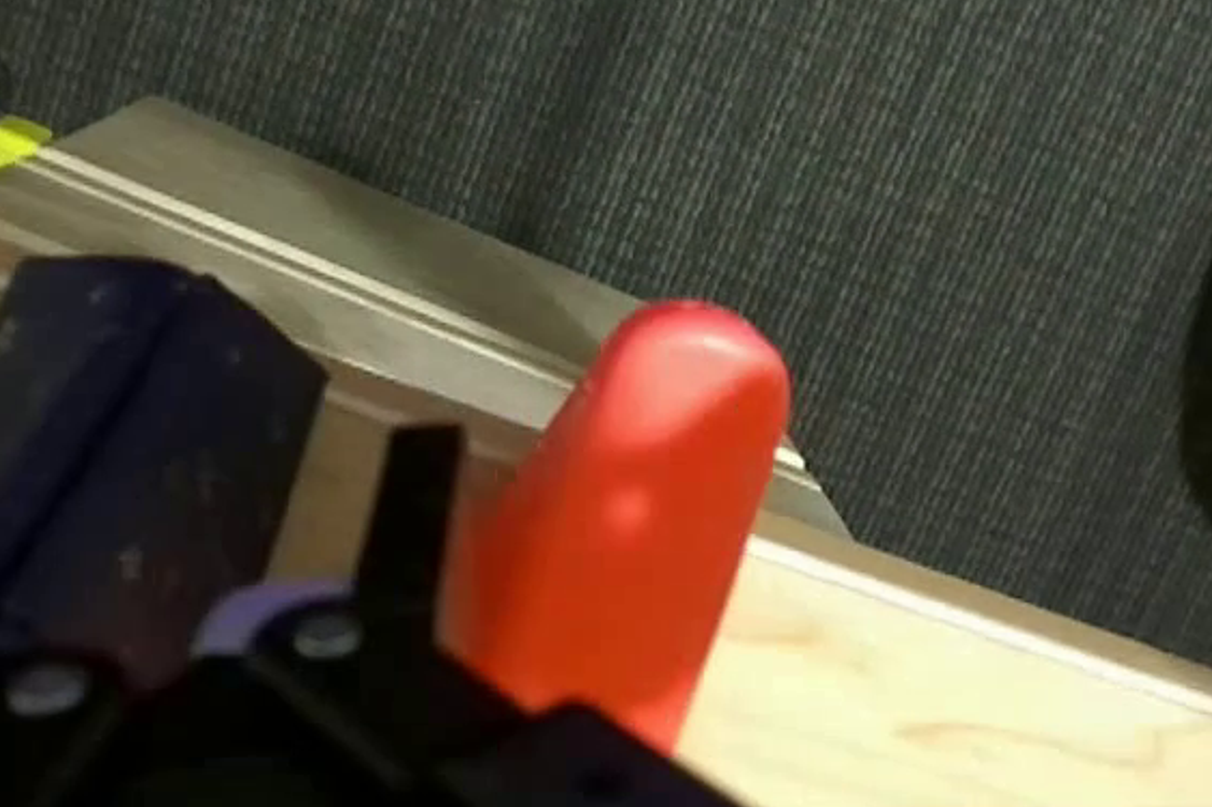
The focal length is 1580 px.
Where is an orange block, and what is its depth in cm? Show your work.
Pixel: (633, 524)
Opposite edges: (513, 471), (745, 549)
Span in pixels = √((745 - 513)² + (549 - 471)²) = 245 px
True span ≈ 4.6 cm
Depth = focal length × true span / span in pixels = 1580 × 4.6 / 245 = 29.7 cm
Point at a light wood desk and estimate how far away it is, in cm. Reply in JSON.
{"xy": [1075, 696], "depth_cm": 33.2}
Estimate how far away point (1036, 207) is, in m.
1.105
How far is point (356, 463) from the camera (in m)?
0.301
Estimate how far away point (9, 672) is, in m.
0.106
